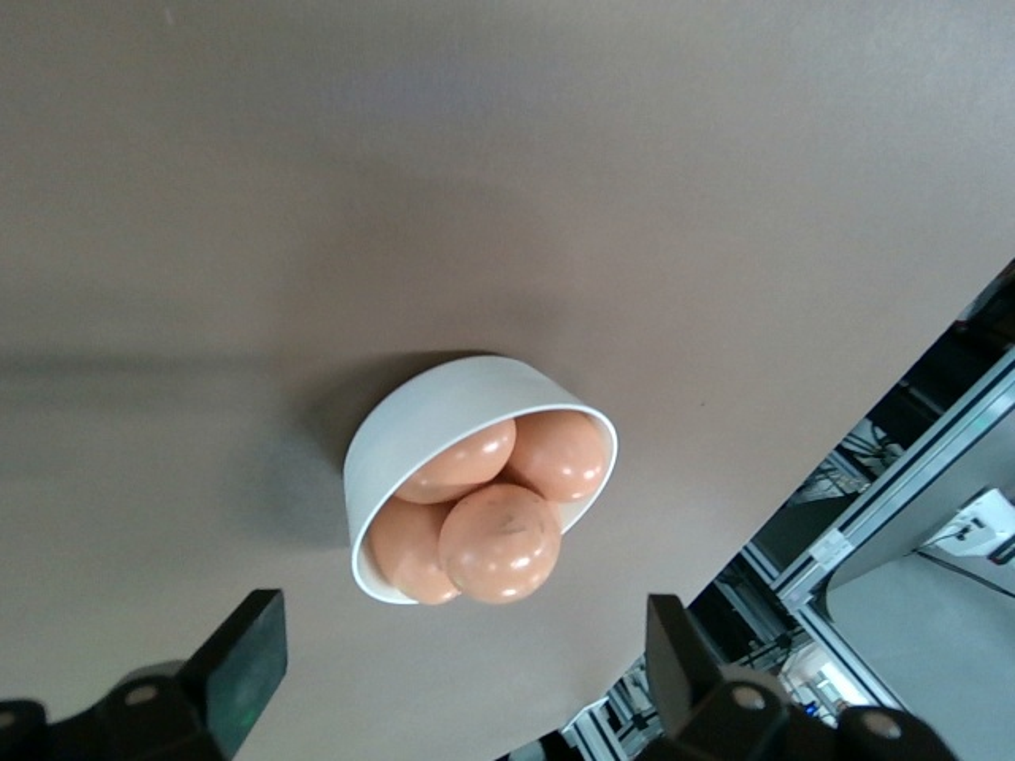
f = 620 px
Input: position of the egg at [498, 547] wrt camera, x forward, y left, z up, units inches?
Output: (8.6, 0.2, -2.3)
